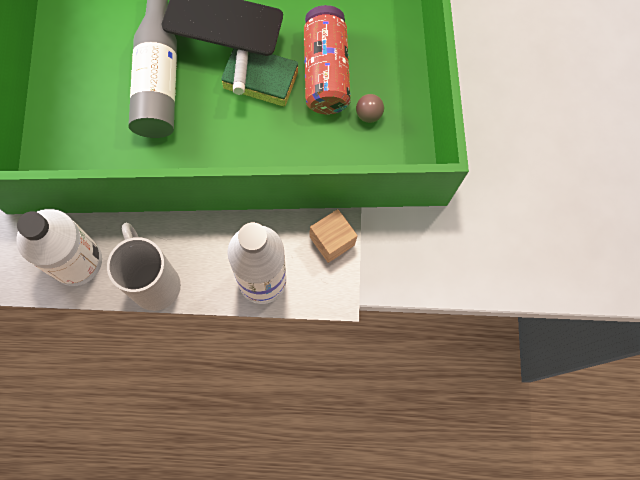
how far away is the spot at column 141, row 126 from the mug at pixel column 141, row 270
approximately 19.5 cm
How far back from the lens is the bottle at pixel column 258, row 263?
approximately 70.2 cm
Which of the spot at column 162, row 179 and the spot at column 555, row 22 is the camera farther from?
the spot at column 555, row 22
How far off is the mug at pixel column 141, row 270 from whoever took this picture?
approximately 85.4 cm
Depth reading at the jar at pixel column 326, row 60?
approximately 88.6 cm
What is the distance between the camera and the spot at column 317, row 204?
approximately 87.7 cm
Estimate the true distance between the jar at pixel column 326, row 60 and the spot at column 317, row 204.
approximately 19.8 cm
